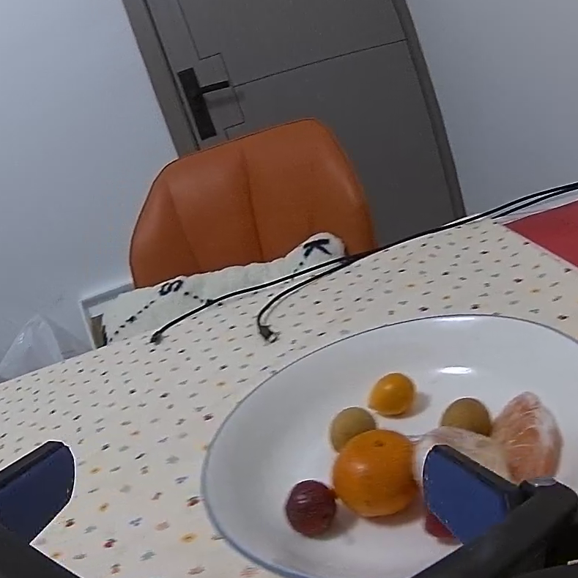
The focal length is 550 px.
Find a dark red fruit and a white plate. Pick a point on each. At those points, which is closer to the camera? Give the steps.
Dark red fruit: pixel (309, 508), depth ≈ 23.5 cm
White plate: pixel (272, 445), depth ≈ 30.3 cm
Compare the depths: 23.5 < 30.3
Closer to the camera: dark red fruit
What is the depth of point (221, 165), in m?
1.02
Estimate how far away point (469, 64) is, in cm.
133.5
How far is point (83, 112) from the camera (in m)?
1.64
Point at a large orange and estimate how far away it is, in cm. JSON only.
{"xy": [374, 481], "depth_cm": 22.4}
